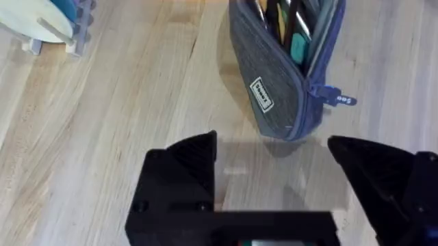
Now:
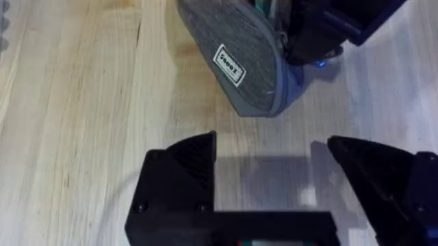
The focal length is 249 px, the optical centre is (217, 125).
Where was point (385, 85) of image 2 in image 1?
[393, 134]
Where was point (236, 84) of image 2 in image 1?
[264, 110]
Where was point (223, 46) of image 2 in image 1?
[260, 78]
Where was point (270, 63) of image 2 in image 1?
[293, 105]
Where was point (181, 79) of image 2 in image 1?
[220, 94]
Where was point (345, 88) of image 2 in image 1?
[357, 129]
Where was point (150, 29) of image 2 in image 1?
[203, 46]
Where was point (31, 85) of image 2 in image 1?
[103, 75]
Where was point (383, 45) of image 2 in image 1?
[401, 98]
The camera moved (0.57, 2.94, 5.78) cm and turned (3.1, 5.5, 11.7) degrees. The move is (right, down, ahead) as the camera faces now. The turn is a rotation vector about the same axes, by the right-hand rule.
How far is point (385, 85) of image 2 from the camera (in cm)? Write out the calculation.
Match in image 1: (393, 134)
Lens distortion: small
Without the rotation = (393, 134) rotated by (-3.1, -5.5, -11.7) degrees = (359, 115)
Disparity in y = 115 - 85 = 30 px
Pixels from centre = 115 - 125 = -10 px
Depth = (focal length × move down - pixels from centre × move ahead) / disparity = (249 × 2.94 - (-10) × 5.78) / 30 = (732.06 - (-57.8)) / 30 = 789.86 / 30 = 26.3 cm
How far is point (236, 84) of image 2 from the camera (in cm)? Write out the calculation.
Match in image 1: (264, 110)
Lens distortion: small
Without the rotation = (264, 110) rotated by (-3.1, -5.5, -11.7) degrees = (237, 117)
Disparity in y = 117 - 84 = 33 px
Pixels from centre = 117 - 125 = -8 px
Depth = (focal length × move down - pixels from centre × move ahead) / disparity = (249 × 2.94 - (-8) × 5.78) / 33 = (732.06 - (-46.24)) / 33 = 778.3 / 33 = 23.6 cm
